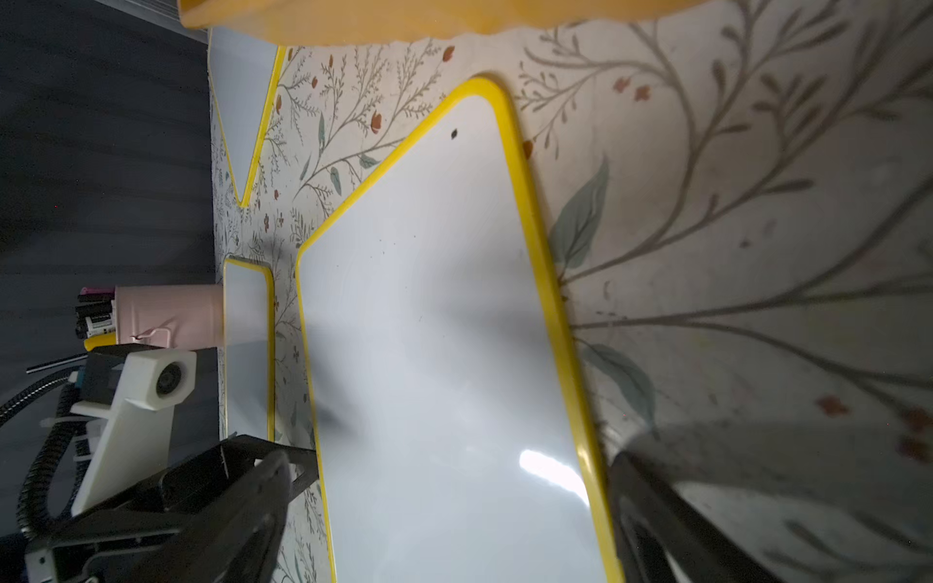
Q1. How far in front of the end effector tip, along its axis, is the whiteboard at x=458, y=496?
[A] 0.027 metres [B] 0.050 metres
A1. [A] 0.027 metres

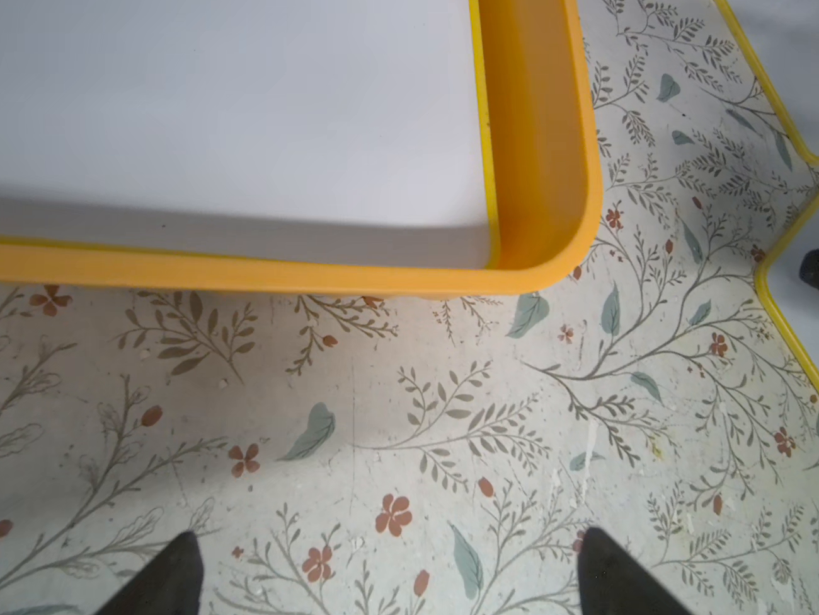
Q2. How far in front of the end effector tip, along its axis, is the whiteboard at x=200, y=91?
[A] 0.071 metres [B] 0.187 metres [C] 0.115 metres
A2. [C] 0.115 metres

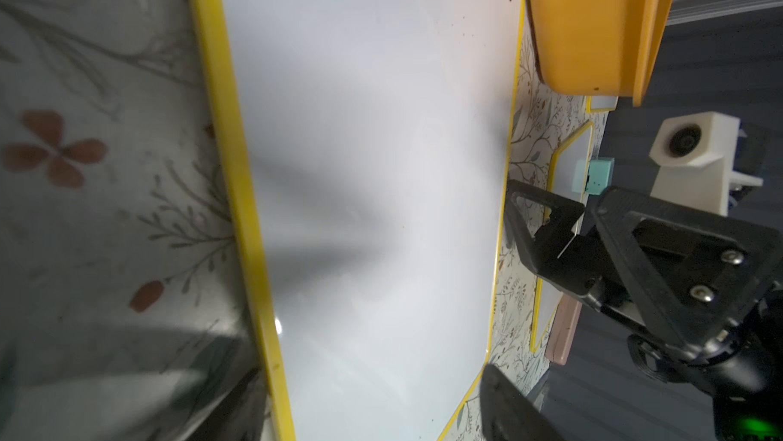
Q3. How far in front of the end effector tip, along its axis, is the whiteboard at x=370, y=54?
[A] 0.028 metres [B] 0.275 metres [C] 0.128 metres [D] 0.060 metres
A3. [D] 0.060 metres

